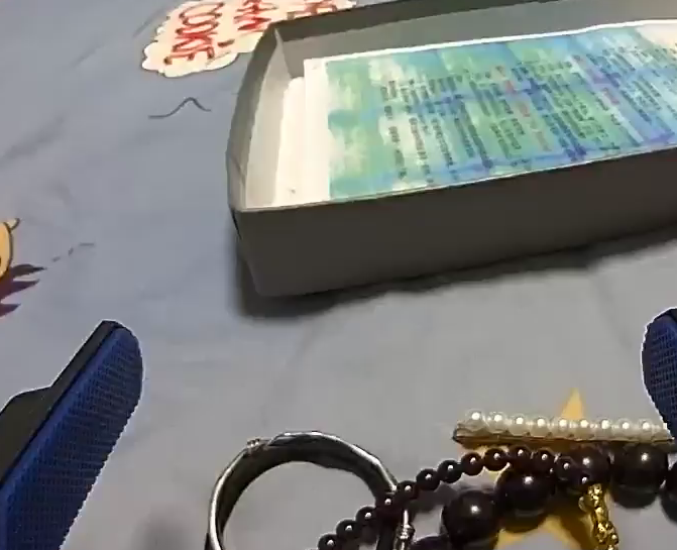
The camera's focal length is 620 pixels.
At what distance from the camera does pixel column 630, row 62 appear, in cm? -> I'd estimate 29.5cm.
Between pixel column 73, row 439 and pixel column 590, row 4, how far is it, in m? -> It's about 0.354m.
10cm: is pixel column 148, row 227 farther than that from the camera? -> Yes
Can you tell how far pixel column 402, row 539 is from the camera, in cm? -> I'd say 13.9cm.
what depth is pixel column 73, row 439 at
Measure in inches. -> Approximately 3.4in.
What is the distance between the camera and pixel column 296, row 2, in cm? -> 43.9cm or so.
